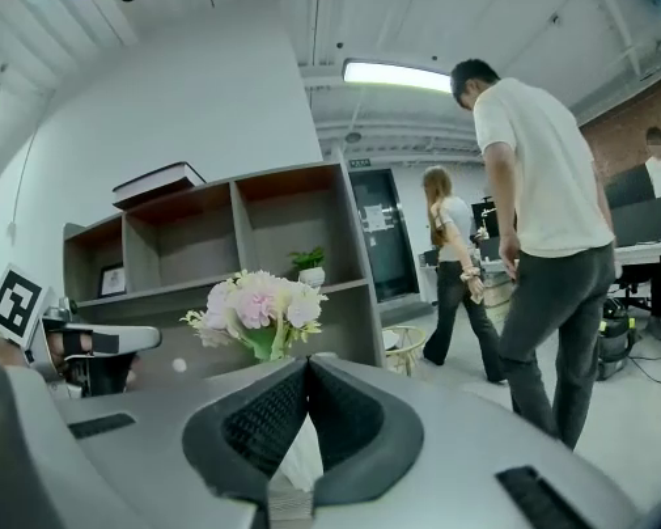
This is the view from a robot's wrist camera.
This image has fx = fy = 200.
**Which is closest to the camera between point column 470, row 373 and the flowers near column 258, row 305? Tell me briefly.**
The flowers near column 258, row 305, I think.

**Hey, which is nearer the camera, point column 245, row 326 or point column 316, row 111? Tell me briefly.**
Should be point column 245, row 326.

**Would point column 263, row 161 be farther from the viewpoint than point column 491, row 245?**
no

**How far is point column 377, row 106 from me, looking through this camera, in meters? Tell me briefly.**
2.13 metres or so.

**At what distance from the camera does point column 392, row 274 appear, in meters? Tell me briefly.**
Somewhere near 3.43 metres.

**Tell me the distance between point column 377, row 106 and point column 470, row 373. (in meters) Tell me briefly.**
3.05 metres

